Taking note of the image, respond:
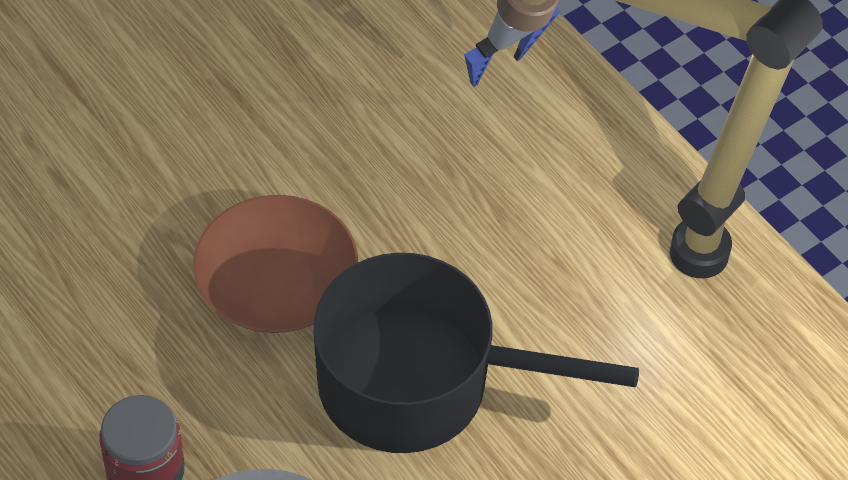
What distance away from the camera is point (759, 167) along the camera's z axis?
3.573m

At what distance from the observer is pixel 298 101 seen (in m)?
2.747

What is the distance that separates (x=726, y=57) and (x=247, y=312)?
4.619 feet

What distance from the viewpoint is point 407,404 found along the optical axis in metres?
2.371

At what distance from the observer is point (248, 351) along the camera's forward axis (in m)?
2.538

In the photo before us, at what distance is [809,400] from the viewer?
2.521 meters

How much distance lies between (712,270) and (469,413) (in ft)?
1.173

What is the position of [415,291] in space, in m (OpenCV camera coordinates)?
(-0.010, 0.060, 2.539)

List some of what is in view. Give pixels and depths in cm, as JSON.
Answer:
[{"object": "bowl", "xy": [271, 261], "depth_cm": 260.5}, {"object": "pot", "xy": [417, 353], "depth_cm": 253.8}]

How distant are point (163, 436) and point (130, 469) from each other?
50 millimetres

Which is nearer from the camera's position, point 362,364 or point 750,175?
point 362,364

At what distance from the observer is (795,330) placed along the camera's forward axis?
2.575m

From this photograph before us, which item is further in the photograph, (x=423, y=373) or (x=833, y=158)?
(x=833, y=158)

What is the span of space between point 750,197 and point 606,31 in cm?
40.7

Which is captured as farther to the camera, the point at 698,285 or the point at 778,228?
the point at 778,228

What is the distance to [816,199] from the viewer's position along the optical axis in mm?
3539

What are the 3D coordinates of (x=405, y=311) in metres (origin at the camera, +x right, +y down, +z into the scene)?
(-0.022, 0.084, 2.570)

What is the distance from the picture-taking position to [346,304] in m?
2.518
